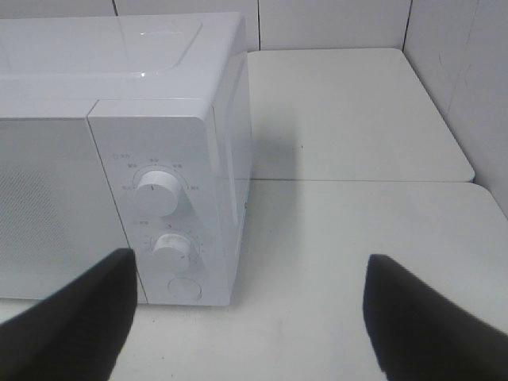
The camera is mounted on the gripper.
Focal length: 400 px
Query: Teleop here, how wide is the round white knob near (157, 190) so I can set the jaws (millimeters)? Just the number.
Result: 34
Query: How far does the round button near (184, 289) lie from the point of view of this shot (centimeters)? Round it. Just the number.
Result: 42
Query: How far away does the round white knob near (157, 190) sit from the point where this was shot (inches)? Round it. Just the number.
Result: 13
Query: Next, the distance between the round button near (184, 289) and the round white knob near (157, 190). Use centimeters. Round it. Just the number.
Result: 14
